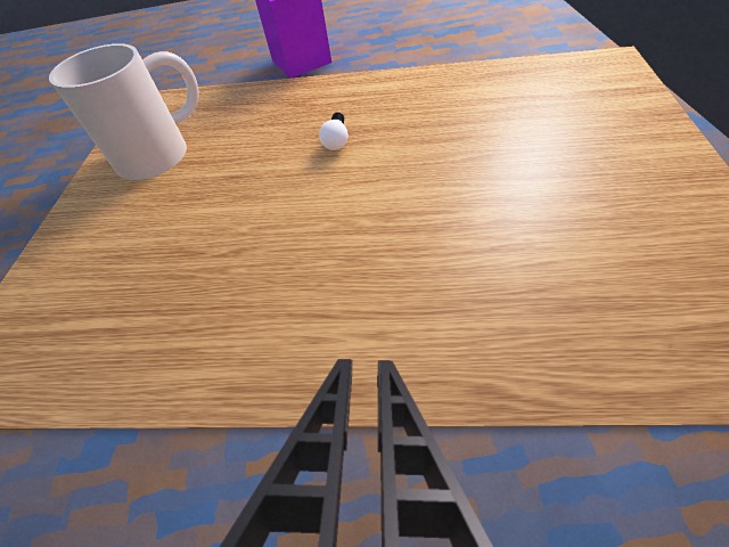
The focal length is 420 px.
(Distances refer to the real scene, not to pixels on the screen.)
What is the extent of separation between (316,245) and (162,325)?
0.381 feet

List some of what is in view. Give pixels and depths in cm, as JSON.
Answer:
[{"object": "mug", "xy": [127, 107], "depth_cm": 32.8}, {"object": "bulb", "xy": [334, 132], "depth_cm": 35.1}, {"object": "block", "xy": [295, 34], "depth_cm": 43.1}]

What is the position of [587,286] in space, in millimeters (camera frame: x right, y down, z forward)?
(138, 8, 258)

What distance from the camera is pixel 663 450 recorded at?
0.20 meters

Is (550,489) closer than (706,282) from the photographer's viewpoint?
Yes

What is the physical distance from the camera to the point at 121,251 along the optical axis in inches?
12.66

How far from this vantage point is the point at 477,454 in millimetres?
208

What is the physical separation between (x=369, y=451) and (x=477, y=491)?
0.181 feet

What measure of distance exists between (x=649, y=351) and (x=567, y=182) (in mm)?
141

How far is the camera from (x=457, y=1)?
53.8 centimetres

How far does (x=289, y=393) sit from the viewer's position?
236 millimetres

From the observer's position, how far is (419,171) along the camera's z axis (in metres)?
0.34

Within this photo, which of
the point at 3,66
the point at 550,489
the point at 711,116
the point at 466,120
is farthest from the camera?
the point at 711,116

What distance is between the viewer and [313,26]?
0.43 m

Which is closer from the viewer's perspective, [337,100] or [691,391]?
[691,391]

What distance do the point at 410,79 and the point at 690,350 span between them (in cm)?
34.3

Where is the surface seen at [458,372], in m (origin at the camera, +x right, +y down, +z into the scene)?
(0.053, 0.055, 0.233)

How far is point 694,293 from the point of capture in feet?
0.81
